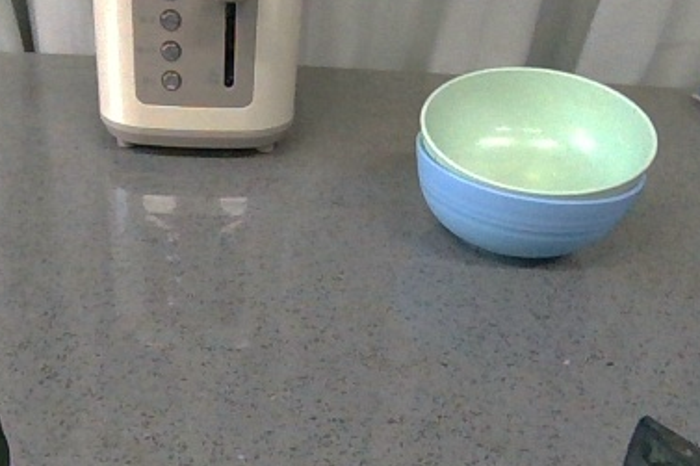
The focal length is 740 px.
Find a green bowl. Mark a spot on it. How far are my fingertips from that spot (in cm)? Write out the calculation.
Where the fingertips would meet: at (305, 443), depth ≈ 10.2 cm
Green bowl: at (544, 132), depth ≈ 49.2 cm
Forward = object depth - fingertip depth = 49.2 - 10.2 = 39.0 cm
Right of the fingertips ≈ 19.4 cm
Down from the fingertips ≈ -12.5 cm
Straight-line distance = √(forward² + right² + down²) = √(39.0² + 19.4² + (-12.5)²) = 45.3 cm
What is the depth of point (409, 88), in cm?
73.7
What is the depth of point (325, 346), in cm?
37.4
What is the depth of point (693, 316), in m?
0.410
